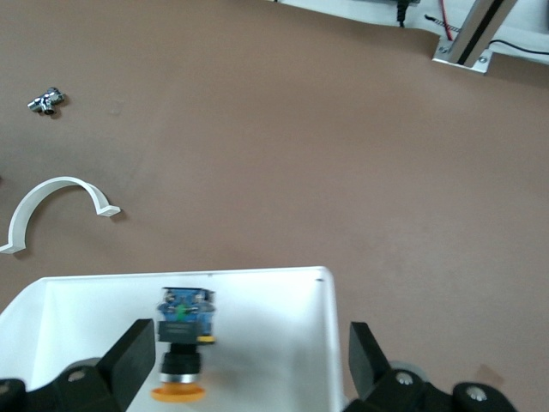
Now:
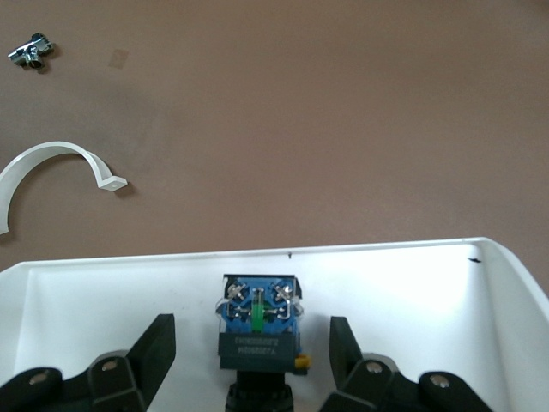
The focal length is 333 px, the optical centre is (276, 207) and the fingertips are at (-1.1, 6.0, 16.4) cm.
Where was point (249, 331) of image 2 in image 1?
[174, 320]
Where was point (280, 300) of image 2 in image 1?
[194, 303]
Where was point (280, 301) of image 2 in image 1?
[194, 303]
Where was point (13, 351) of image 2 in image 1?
[35, 340]
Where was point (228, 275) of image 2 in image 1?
[166, 288]
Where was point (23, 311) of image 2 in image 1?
[43, 311]
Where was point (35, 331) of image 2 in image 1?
[50, 324]
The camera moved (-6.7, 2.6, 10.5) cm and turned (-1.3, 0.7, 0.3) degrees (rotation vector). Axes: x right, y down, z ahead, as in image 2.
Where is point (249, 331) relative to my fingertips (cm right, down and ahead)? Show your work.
Match in image 1: (174, 320)
Lens distortion: small
With the camera's turn undone = (174, 320) rotated by (1.3, -0.7, -0.3) degrees = (171, 313)
Shift in x = 171 - 249 = -78 px
Pixels from centre = 171 - 276 = -105 px
Depth = (focal length * move right - pixels from centre * move ahead) / shift = (333 * (-6.7) - (-105) * 10.5) / (-78) = (-2231.1 - (-1102.5)) / (-78) = -1128.6 / (-78) = 14.5 cm
Right of the camera = (x - centre x) * depth / focal length = (249 - 276) * 14.5 / 333 = -1.2 cm
Down from the camera = (y - centre y) * depth / focal length = (331 - 207) * 14.5 / 333 = 5.4 cm
From the fingertips = (right, down, depth) - fingertips = (-1.2, 5.4, 14.5) - (-1.1, 6.0, 16.4) = (-0.1, -0.6, -1.9) cm
If I closed now, would that point be between the fingertips? yes
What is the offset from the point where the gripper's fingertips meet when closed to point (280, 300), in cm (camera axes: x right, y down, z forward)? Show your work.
Match in image 1: (194, 303)
Lens distortion: small
With the camera's turn undone = (194, 303) rotated by (1.3, -0.7, -0.3) degrees = (191, 296)
Shift in x = 191 - 280 = -89 px
Pixels from centre = 191 - 276 = -85 px
Depth = (focal length * move right - pixels from centre * move ahead) / shift = (333 * (-6.7) - (-85) * 10.5) / (-89) = (-2231.1 - (-892.5)) / (-89) = -1338.6 / (-89) = 15.0 cm
Right of the camera = (x - centre x) * depth / focal length = (280 - 276) * 15.0 / 333 = 0.2 cm
Down from the camera = (y - centre y) * depth / focal length = (300 - 207) * 15.0 / 333 = 4.2 cm
From the fingertips = (right, down, depth) - fingertips = (0.2, 4.2, 15.0) - (-1.1, 6.0, 16.4) = (1.3, -1.8, -1.4) cm
If I closed now, would that point be between the fingertips? no
